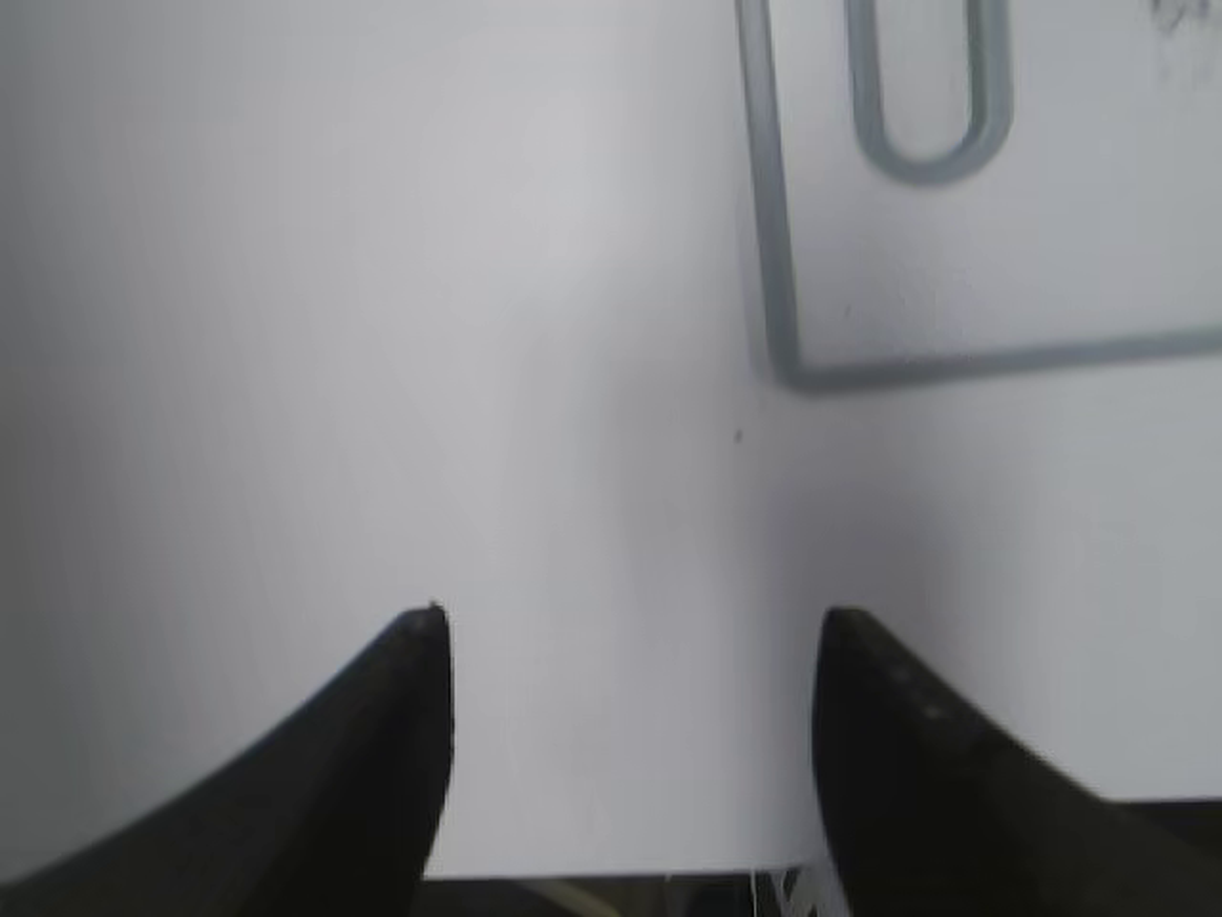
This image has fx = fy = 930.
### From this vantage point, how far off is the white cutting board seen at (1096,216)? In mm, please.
The white cutting board seen at (1096,216) sits about 258 millimetres away.

